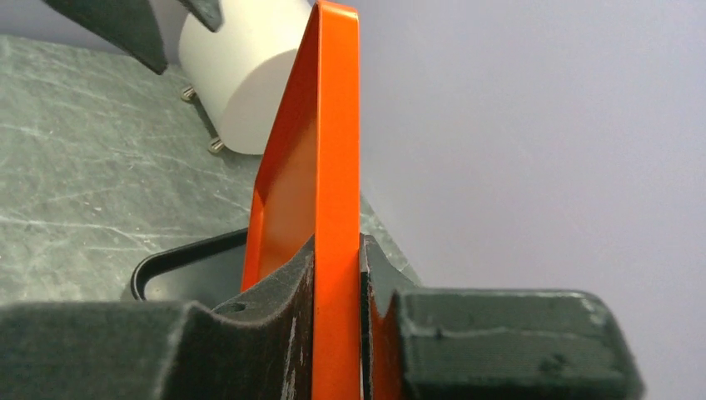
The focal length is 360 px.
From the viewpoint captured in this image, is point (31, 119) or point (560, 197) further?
point (560, 197)

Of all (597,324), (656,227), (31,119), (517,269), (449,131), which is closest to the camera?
(597,324)

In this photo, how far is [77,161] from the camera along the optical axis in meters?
0.455

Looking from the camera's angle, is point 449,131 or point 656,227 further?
point 449,131

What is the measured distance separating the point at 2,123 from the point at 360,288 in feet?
1.771

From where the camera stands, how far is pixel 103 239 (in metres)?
0.416

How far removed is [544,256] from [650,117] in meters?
0.249

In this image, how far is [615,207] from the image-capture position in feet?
1.724

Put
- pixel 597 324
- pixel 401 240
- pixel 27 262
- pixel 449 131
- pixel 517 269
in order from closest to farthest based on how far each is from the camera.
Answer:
pixel 597 324 → pixel 27 262 → pixel 517 269 → pixel 449 131 → pixel 401 240

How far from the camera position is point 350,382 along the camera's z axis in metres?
0.108

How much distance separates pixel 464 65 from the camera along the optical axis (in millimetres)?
642

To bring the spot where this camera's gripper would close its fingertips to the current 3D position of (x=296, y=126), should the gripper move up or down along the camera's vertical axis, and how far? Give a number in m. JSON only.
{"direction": "up", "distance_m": 0.061}

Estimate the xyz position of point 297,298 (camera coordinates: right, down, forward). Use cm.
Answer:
(-1.5, 2.4, 8.8)

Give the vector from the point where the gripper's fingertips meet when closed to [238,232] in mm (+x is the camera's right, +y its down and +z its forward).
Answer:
(-167, 31, 366)

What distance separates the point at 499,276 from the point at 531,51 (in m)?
0.381

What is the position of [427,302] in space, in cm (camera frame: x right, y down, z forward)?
(0.7, 1.0, 3.6)

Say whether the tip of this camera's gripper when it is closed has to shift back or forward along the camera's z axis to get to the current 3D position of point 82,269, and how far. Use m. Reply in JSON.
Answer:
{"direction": "forward", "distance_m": 0.236}

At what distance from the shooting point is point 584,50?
1.725 ft

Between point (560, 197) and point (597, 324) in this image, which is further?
point (560, 197)

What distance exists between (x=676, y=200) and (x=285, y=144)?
53.3 centimetres

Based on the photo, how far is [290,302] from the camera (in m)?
0.080

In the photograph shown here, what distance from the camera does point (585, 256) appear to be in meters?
0.557

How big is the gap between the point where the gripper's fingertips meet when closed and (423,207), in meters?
0.589

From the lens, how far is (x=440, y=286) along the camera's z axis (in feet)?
2.358

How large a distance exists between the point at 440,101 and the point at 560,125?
21.2cm

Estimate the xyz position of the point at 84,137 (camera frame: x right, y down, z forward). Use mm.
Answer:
(-370, -81, 481)

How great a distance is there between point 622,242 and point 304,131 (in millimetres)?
542
